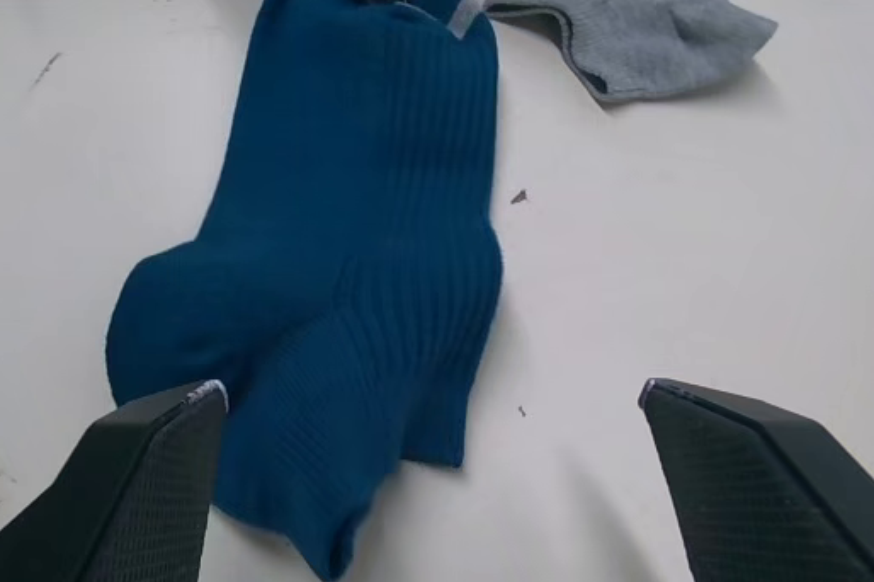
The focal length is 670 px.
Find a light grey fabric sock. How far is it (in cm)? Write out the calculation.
Pixel: (650, 22)
Edges: (490, 15), (754, 15)
Apparent size = 754 − 490 = 264 px
True size ≈ 8.7 cm
Depth = focal length × true size / apparent size = 670 × 8.7 / 264 = 22.1 cm
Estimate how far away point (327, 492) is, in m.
0.129
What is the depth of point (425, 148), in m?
0.191
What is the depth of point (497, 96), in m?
0.204
